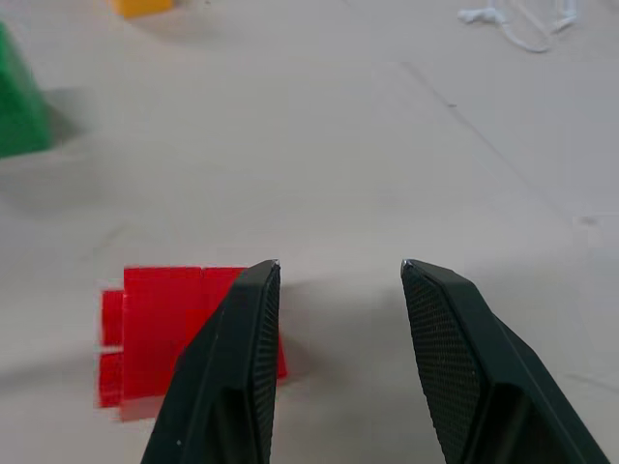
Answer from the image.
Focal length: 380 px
Seen from the camera, pixel column 438, row 346 lies at a depth of 0.075 metres.
Of pixel column 403, row 301 and pixel column 529, row 357, the one sitting further away is pixel column 403, row 301.
Along the camera's viewing axis, pixel column 506, row 448 is 0.061 metres out.
